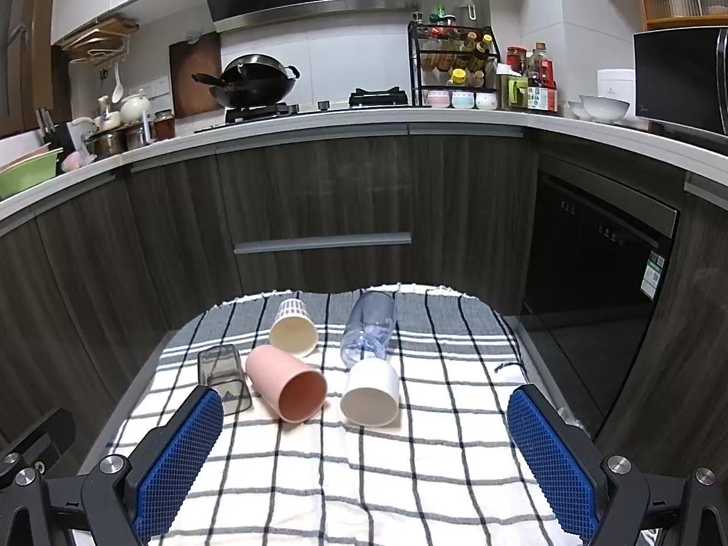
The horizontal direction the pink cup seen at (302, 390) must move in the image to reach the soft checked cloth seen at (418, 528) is right.
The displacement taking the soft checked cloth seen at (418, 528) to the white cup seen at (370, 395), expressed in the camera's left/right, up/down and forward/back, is 1.8 in to the left, 4.3 in up and 4.2 in forward.
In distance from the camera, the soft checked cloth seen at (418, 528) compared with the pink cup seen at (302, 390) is closer.
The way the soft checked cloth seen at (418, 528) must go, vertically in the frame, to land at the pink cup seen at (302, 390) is up.
